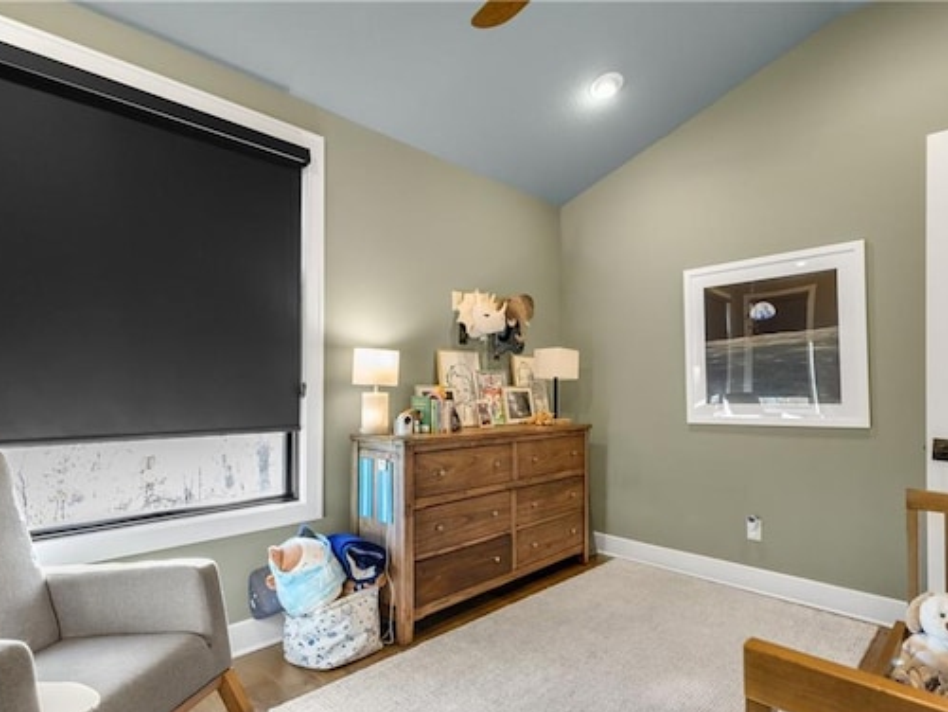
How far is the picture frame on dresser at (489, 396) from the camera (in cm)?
333.4
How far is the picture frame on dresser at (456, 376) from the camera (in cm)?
318.9
